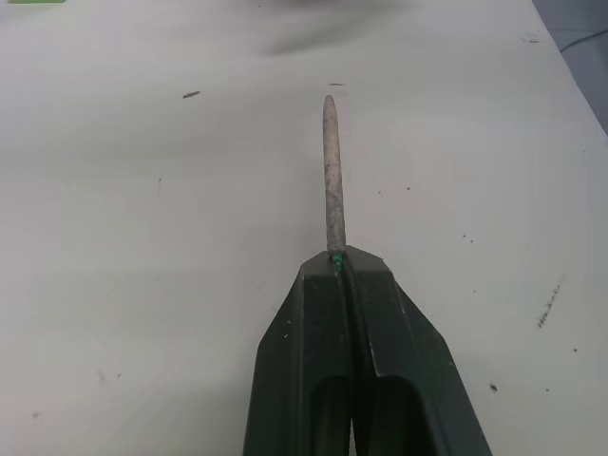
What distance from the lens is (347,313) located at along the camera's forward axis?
0.224ft

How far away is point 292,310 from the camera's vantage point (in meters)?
0.07

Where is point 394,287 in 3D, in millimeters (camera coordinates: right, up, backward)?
(18, -12, -72)

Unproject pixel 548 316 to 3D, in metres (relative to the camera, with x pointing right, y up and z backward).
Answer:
(0.072, -0.026, -0.108)

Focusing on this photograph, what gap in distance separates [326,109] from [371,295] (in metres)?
0.09

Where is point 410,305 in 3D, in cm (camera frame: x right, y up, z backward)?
(2.1, -1.5, -7.2)

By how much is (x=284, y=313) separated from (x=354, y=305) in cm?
1.4

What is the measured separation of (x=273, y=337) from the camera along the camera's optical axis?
0.226 ft

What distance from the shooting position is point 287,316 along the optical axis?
0.07m

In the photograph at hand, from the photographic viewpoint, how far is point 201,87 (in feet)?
0.58

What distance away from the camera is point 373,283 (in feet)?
0.23

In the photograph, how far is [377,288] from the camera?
7.1cm

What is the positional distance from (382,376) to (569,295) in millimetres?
87

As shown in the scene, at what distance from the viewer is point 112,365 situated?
0.358 feet

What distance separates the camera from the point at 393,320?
65mm
